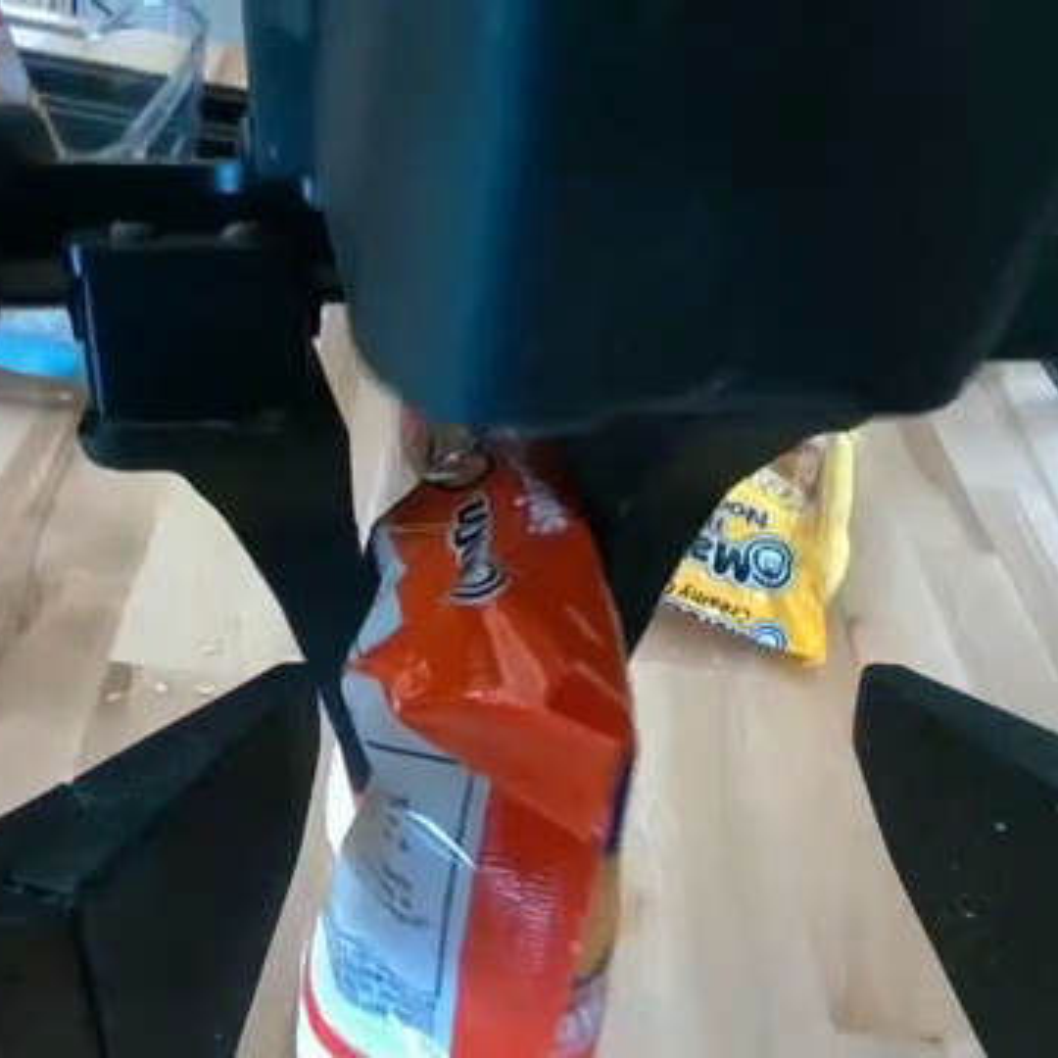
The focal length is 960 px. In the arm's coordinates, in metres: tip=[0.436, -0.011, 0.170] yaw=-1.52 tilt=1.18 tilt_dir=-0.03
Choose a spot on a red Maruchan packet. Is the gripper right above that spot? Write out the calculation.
Red Maruchan packet: pixel (459, 944)
Spot straight below the gripper: (593, 704)
Offset right in the picture ≈ -0.011 m
Offset up in the picture ≈ -0.017 m
Picture right, in the arm's axes = (cos(yaw), sin(yaw)) = (cos(-1.52), sin(-1.52)) = (0.051, -0.999)
Picture up, in the arm's axes = (-sin(yaw), cos(yaw)) = (0.999, 0.051)
Move = offset right × picture right + offset up × picture up = -0.011 × (0.051, -0.999) + (-0.017) × (0.999, 0.051) = (-0.018, 0.010) m
Goal = tip + move = (0.436, -0.011) + (-0.018, 0.010) = (0.418, -0.001) m
Length of the move = √((-0.018)² + 0.010²) = 0.021 m
Lined up (within 0.02 m)? 0.021 ≥ 0.02, so no
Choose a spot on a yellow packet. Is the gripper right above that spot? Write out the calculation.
Yellow packet: pixel (762, 571)
Spot straight below the gripper: (593, 704)
Offset right in the picture ≈ 0.112 m
Offset up in the picture ≈ 0.183 m
Picture right, in the arm's axes = (cos(yaw), sin(yaw)) = (cos(-1.52), sin(-1.52)) = (0.051, -0.999)
Picture up, in the arm's axes = (-sin(yaw), cos(yaw)) = (0.999, 0.051)
Move = offset right × picture right + offset up × picture up = 0.112 × (0.051, -0.999) + 0.183 × (0.999, 0.051) = (0.189, -0.103) m
Goal = tip + move = (0.436, -0.011) + (0.189, -0.103) = (0.625, -0.114) m
Length of the move = √(0.189² + (-0.103)²) = 0.215 m
Lined up (within 0.02 m)? 0.215 ≥ 0.02, so no
